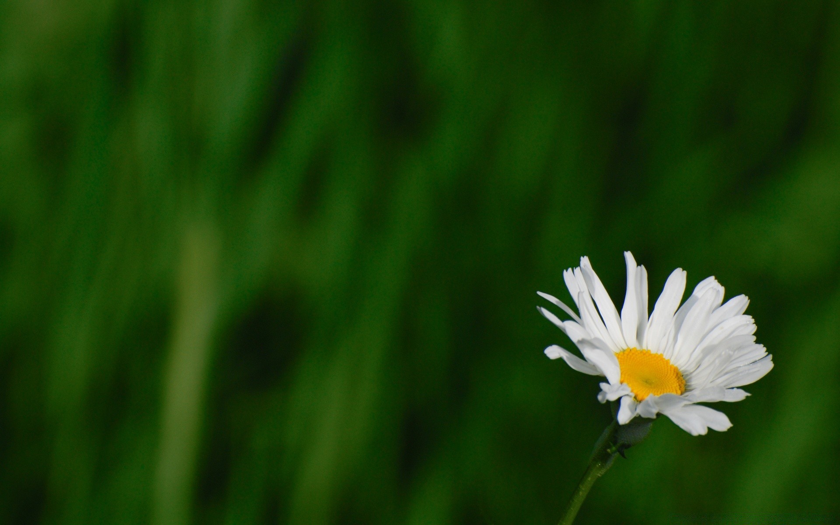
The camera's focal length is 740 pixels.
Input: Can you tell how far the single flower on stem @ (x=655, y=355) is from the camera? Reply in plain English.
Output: 14.5 centimeters from the camera.
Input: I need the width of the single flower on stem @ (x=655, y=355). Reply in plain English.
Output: Approximately 4.0 centimeters.
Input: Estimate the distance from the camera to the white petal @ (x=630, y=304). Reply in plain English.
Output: The depth is 14.6 centimeters.
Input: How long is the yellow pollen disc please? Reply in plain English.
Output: It measures roughly 1.4 centimeters.
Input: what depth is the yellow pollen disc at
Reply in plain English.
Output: About 13.6 centimeters.
